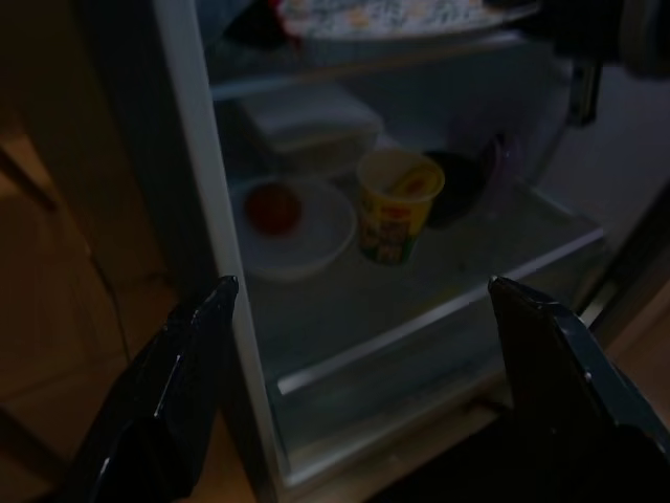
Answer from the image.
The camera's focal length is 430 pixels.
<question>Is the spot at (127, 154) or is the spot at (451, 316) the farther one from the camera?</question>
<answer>It would be the spot at (451, 316).</answer>
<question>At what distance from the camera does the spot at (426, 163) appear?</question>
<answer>It's roughly 441 mm from the lens.</answer>
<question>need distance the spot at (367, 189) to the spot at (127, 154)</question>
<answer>I'd say 269 mm.</answer>
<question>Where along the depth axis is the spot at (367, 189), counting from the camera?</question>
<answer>About 412 mm from the camera.</answer>
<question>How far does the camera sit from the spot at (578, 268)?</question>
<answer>The depth is 540 mm.</answer>
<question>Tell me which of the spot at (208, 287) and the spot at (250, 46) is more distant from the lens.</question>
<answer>Probably the spot at (250, 46).</answer>
